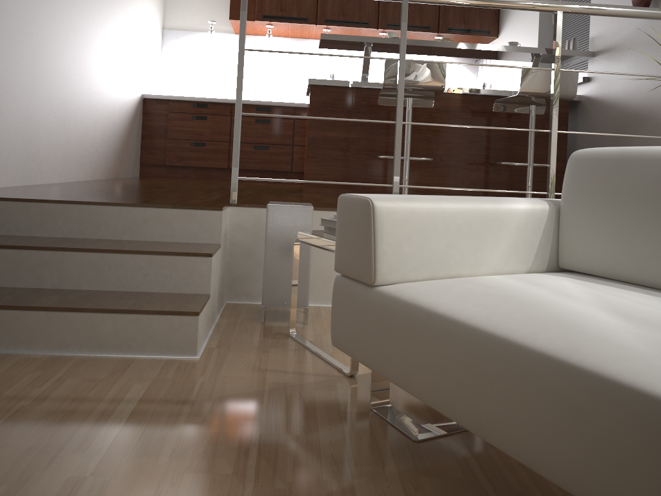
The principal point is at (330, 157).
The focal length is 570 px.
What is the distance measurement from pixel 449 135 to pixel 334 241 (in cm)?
230

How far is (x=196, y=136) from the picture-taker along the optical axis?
5516mm

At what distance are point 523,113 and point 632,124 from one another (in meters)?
0.67

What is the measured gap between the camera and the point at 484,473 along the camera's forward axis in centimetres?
122

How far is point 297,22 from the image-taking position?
5.60 metres

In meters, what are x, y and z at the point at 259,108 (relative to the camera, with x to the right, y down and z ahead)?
(-0.70, -0.48, 5.57)

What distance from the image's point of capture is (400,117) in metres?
2.67

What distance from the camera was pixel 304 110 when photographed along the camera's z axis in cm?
559

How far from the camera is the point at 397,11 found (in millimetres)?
5664

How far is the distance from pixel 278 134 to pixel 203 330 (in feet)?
12.1

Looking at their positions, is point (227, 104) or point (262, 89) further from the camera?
point (262, 89)

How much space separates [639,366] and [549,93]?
2.85m

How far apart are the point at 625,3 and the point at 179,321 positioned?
10.7ft

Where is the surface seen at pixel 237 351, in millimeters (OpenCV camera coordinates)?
(-315, 660, 1923)

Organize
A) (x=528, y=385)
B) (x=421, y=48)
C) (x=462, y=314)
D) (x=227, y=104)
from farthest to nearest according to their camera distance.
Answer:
(x=227, y=104)
(x=421, y=48)
(x=462, y=314)
(x=528, y=385)

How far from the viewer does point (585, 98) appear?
3.95 metres

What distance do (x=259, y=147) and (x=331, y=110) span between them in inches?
71.4

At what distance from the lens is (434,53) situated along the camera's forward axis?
400 centimetres

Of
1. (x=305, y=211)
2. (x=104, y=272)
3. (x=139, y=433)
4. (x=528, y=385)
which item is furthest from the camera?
(x=305, y=211)

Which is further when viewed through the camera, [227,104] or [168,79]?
[168,79]

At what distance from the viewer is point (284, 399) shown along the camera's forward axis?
1.55 meters

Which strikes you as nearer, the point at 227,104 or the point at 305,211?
the point at 305,211

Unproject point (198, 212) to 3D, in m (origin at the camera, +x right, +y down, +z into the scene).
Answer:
(-0.55, 0.23, 2.34)
